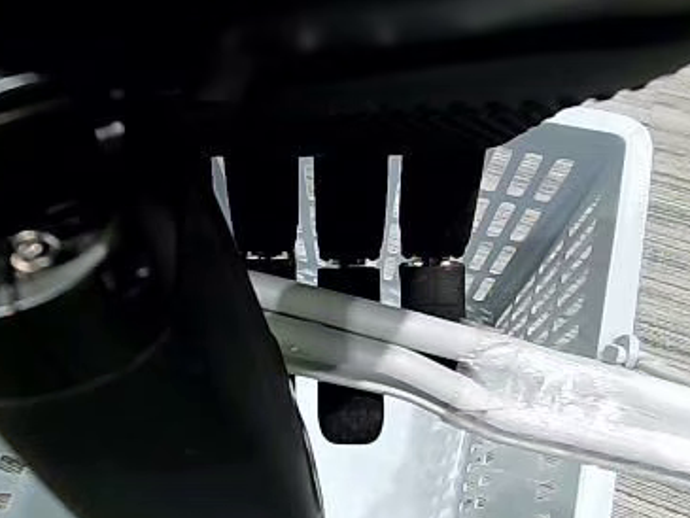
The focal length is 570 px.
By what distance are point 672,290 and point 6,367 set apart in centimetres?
86.2

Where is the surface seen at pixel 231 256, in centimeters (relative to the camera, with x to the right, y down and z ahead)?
(-1.4, 0.0, 6.8)

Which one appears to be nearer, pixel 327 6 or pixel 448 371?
pixel 327 6

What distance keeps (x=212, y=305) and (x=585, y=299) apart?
253 mm

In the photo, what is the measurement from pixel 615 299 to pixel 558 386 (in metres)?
0.19

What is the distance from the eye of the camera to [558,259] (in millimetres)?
339

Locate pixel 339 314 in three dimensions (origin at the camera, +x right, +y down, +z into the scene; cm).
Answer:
(-0.1, 0.9, 9.2)

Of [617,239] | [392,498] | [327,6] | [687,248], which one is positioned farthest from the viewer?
[687,248]

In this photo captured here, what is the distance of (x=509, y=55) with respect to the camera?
0.06m

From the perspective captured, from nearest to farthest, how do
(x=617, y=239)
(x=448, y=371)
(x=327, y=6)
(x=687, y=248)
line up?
1. (x=327, y=6)
2. (x=448, y=371)
3. (x=617, y=239)
4. (x=687, y=248)

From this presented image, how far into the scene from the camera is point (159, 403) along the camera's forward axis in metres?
0.06

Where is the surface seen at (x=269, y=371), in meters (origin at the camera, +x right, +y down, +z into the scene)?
(-0.010, 0.015, 0.076)

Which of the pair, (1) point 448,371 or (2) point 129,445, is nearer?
(2) point 129,445

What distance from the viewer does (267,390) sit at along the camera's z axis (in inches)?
2.95

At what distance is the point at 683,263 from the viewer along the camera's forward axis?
808mm

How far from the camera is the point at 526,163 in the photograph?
0.34m

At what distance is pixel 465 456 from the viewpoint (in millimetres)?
413

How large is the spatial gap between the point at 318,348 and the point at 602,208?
0.26 metres

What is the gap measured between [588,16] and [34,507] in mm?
315

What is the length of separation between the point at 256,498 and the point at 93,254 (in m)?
0.05

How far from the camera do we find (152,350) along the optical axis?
57mm

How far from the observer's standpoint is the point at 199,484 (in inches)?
2.83

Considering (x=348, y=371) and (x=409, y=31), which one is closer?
(x=409, y=31)
